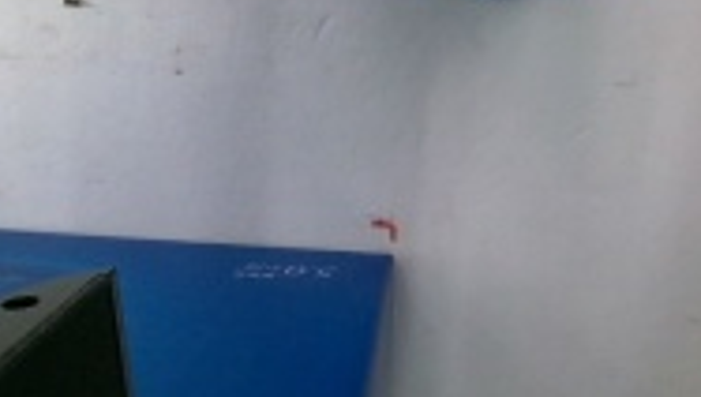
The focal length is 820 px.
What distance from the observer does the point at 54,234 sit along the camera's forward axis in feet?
1.05

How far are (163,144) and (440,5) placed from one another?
113 millimetres

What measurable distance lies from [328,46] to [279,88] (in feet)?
0.08

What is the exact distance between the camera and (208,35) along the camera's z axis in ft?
0.99

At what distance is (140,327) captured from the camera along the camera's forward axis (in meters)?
0.23

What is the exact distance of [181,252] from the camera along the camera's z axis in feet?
1.00

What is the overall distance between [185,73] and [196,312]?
0.328 feet

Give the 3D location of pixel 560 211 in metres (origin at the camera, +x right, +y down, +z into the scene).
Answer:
(0.080, 0.005, 0.303)

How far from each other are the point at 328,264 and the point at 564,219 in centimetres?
9.0

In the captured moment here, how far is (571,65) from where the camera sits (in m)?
0.29

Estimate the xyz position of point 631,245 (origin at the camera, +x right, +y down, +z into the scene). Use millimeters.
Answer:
(108, 18, 303)

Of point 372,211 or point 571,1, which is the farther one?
point 372,211

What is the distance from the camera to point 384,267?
0.30 metres

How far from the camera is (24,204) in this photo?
12.73 inches

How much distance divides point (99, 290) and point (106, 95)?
0.23 meters

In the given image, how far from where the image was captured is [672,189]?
0.30 metres

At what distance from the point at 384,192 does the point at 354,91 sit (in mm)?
39

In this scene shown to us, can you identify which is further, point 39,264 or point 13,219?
point 13,219

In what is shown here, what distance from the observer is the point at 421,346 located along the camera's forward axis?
0.32m

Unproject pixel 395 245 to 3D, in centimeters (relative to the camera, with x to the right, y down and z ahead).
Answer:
(1.8, 1.8, 31.2)

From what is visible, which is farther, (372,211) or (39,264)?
(372,211)
